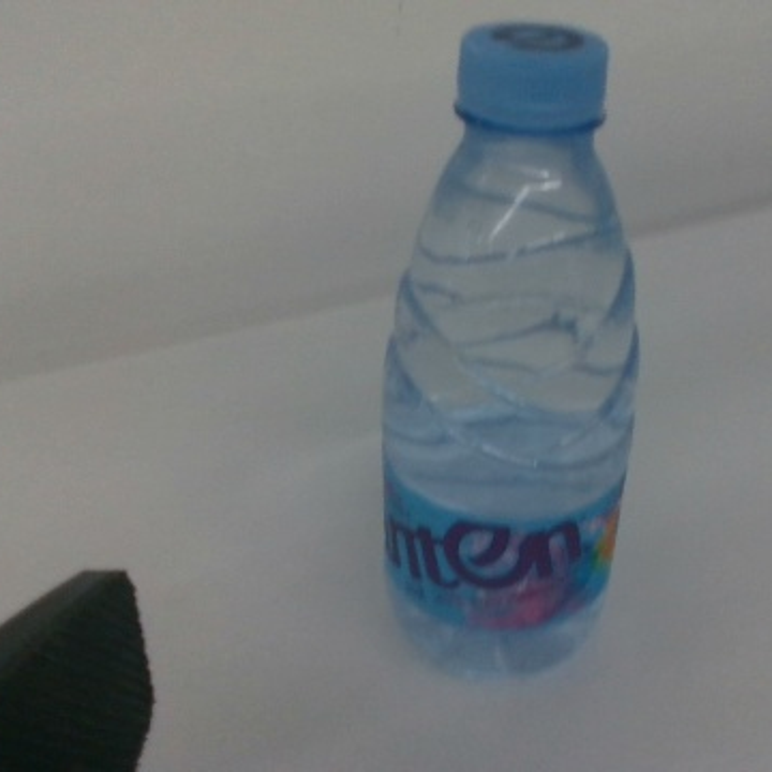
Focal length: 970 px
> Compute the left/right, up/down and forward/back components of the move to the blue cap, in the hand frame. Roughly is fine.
6 mm to the right, 59 mm up, 104 mm forward.
